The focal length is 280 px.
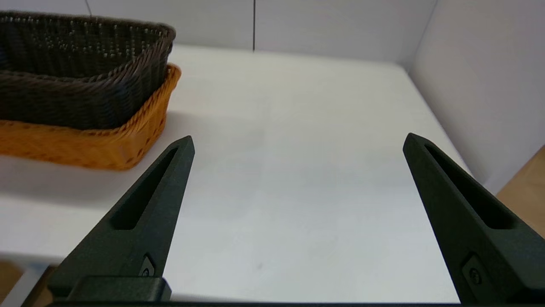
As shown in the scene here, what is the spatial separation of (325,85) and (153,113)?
1.180 ft

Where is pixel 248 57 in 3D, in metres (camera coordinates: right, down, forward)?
(-0.061, -0.244, 0.684)

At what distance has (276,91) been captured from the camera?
55.4cm

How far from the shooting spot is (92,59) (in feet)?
1.55

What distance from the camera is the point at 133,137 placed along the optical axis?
1.109 ft

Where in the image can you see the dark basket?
(81,72)

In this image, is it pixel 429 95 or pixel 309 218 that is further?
pixel 429 95

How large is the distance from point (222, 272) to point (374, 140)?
311 millimetres

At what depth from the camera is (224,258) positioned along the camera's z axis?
0.28m

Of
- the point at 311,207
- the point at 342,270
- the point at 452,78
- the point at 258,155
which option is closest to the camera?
the point at 342,270

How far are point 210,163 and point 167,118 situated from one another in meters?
0.14

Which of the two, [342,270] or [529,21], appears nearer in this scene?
[342,270]

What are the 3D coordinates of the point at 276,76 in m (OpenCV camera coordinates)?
(0.008, -0.174, 0.606)

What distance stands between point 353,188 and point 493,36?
0.34m

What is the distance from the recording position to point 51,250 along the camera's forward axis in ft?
0.90

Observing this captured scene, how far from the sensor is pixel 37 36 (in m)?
0.46

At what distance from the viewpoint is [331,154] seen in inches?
16.25

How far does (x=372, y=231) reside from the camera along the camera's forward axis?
312mm
